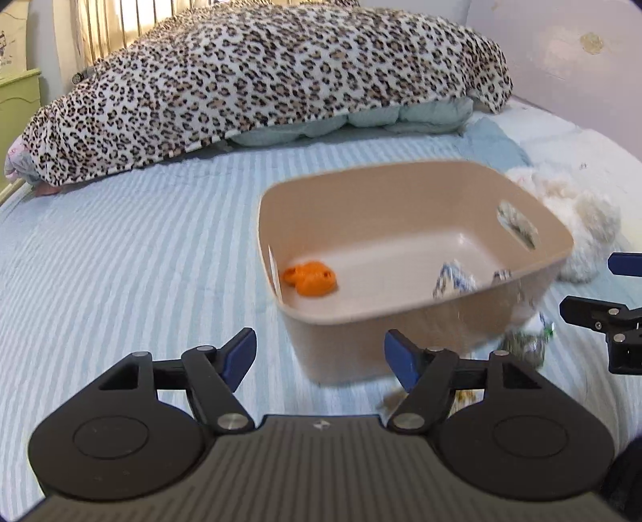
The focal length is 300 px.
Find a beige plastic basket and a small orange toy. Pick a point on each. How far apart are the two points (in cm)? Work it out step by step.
Beige plastic basket: pixel (421, 309), depth ≈ 17.7 cm
Small orange toy: pixel (311, 277), depth ≈ 33.2 cm
Offset in the image plane ≈ 7.5 cm
Depth offset = 33.2 - 17.7 = 15.5 cm
Distance = √(offset in the image plane² + depth offset²) = √(7.5² + 15.5²) = 17.2 cm
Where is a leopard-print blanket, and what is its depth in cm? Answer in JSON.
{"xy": [261, 88], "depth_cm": 56.8}
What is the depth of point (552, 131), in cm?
61.2
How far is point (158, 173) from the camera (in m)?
0.595
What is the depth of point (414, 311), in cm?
17.8
